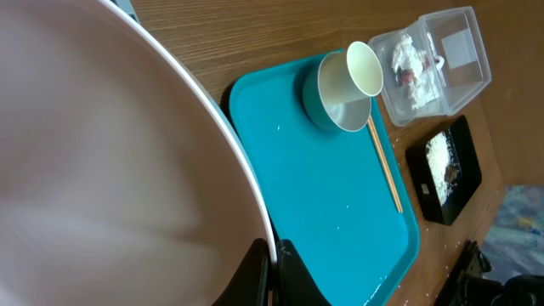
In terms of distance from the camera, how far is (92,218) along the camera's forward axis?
131 mm

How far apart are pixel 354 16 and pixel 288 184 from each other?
1.216 feet

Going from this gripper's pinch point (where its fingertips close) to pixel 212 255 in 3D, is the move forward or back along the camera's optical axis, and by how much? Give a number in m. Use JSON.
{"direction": "forward", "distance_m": 0.033}

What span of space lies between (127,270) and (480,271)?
809mm

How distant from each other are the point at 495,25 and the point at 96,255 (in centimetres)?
112.5

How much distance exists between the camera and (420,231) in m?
0.580

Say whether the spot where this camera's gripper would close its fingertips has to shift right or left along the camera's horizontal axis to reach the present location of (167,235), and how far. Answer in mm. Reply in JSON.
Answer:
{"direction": "left", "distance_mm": 50}

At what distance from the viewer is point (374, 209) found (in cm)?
48.6

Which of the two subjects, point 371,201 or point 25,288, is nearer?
point 25,288

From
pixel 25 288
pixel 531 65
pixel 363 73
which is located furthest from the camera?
pixel 531 65

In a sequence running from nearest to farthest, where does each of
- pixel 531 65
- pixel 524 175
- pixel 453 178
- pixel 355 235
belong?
pixel 355 235 < pixel 453 178 < pixel 531 65 < pixel 524 175

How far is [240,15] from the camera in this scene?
37.0 centimetres

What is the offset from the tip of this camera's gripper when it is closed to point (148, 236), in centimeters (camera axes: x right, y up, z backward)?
(-6.0, -0.7, -3.9)

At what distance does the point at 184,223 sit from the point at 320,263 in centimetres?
31.1

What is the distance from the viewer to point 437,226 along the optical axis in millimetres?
624

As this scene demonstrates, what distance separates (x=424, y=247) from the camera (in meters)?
0.578

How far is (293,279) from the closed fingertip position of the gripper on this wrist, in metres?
0.031

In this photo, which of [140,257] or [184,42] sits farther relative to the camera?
[184,42]

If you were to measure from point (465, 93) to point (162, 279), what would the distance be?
27.32 inches

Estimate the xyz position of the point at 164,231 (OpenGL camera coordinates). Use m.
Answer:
(-0.052, -0.037, -0.132)

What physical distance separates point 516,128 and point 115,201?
1.167 meters

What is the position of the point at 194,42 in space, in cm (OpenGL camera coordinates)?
(-9.3, 13.0, -32.4)

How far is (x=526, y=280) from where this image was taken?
503 mm

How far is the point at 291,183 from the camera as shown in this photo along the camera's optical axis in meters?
0.379

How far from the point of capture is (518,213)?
3.202 feet

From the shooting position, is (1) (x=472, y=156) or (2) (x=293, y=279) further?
(1) (x=472, y=156)

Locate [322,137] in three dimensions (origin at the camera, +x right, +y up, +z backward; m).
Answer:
(0.077, 0.025, -0.429)
